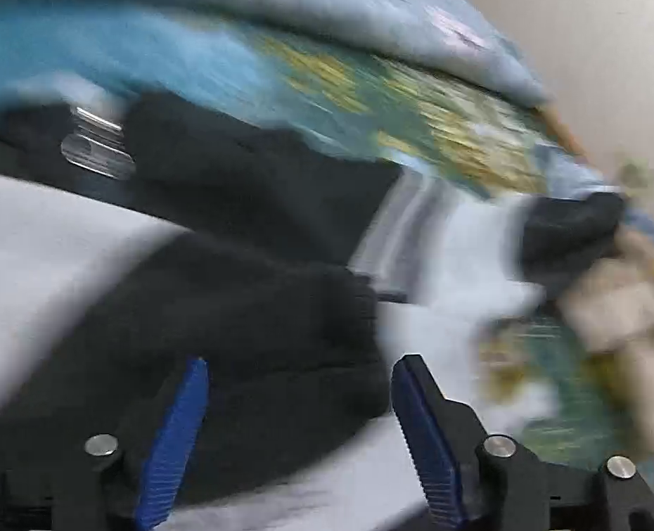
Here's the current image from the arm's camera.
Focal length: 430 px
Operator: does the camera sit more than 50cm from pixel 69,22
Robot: No.
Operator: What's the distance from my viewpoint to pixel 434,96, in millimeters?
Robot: Around 583mm.
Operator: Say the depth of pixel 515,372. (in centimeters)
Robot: Around 32.1cm.
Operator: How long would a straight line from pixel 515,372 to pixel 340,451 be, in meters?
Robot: Around 0.188m.
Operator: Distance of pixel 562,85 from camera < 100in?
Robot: Yes.
